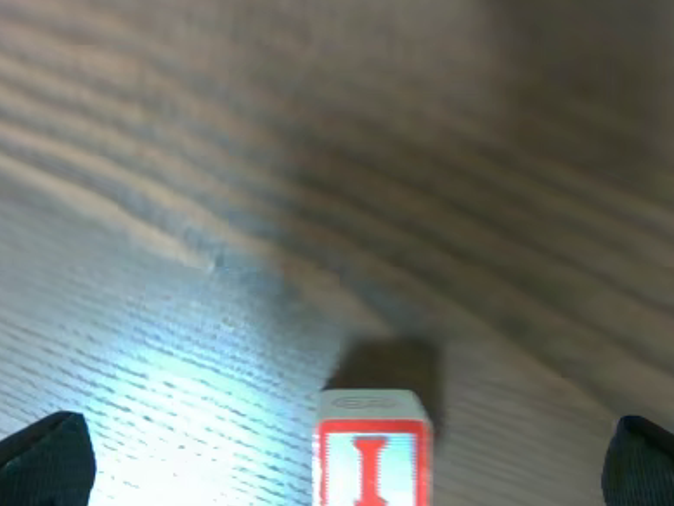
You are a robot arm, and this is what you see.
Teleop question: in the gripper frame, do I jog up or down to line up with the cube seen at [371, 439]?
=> Down.
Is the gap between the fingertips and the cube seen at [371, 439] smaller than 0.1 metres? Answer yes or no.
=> Yes.
